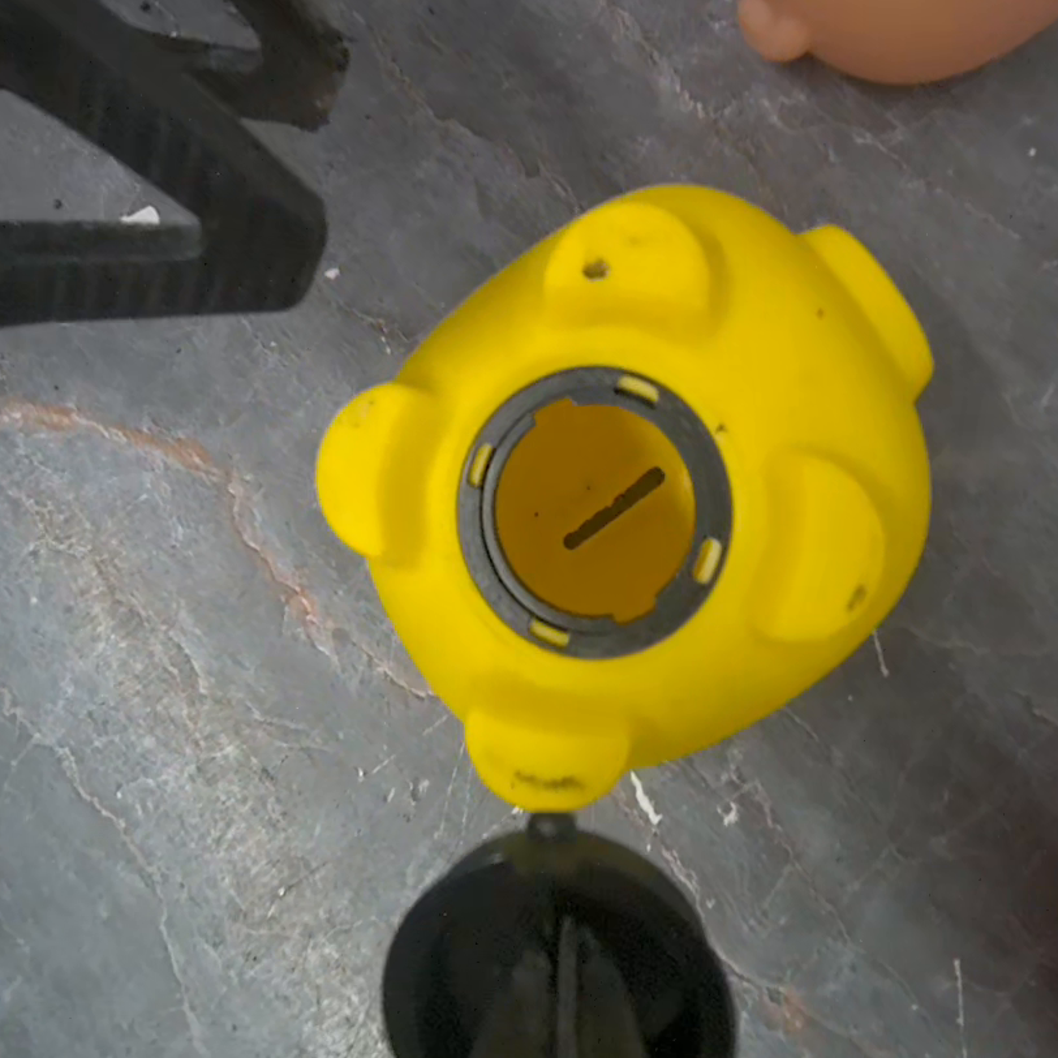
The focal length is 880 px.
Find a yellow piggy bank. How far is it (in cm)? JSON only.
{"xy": [624, 487], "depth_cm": 15.3}
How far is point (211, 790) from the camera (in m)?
0.231
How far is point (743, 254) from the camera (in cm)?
14.4
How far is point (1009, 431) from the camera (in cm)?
24.5
